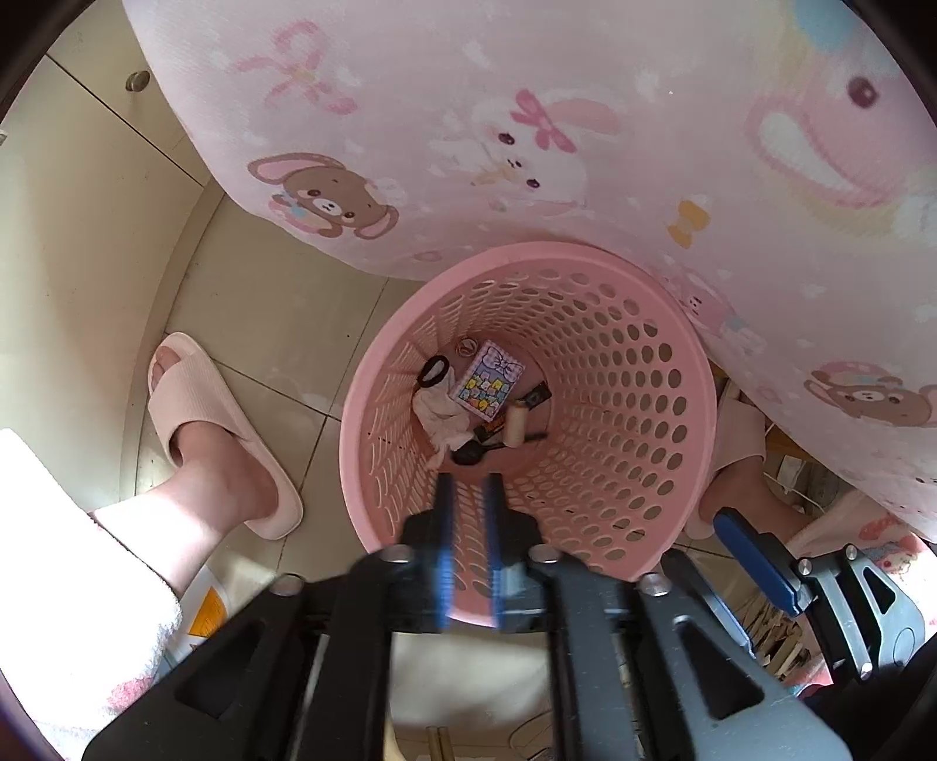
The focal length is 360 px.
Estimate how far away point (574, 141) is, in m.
0.088
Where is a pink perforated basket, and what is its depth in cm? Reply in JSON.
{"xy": [621, 374], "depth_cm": 29.2}
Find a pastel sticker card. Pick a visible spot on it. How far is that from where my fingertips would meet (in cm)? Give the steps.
Where the fingertips would meet: at (465, 484), depth ≈ 13.1 cm
Pastel sticker card: at (489, 389), depth ≈ 38.3 cm
Forward = object depth − fingertip depth = 38.3 − 13.1 = 25.2 cm
Right of the fingertips ≈ 2.5 cm
Down from the fingertips ≈ -3.6 cm
Straight-line distance = √(forward² + right² + down²) = √(25.2² + 2.5² + (-3.6)²) = 25.6 cm
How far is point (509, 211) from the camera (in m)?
0.164
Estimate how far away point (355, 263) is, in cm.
23.2
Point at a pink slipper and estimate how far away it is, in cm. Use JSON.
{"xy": [199, 410], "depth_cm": 29.4}
